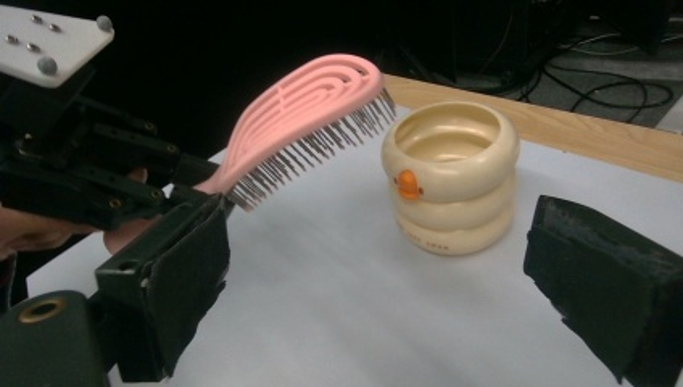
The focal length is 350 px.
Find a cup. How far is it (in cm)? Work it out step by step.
Position in the image: (451, 144)
Endpoints: (451, 102), (451, 255)
Size in the image = 255 − 102 = 153 px
Real size ≈ 12.6 cm
Depth = focal length × real size ÷ size in the image = 350 × 12.6 ÷ 153 = 28.8 cm
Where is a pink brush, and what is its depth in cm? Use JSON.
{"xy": [327, 107], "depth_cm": 17.2}
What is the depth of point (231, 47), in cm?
110.6
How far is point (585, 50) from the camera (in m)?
1.597
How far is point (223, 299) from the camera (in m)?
0.331
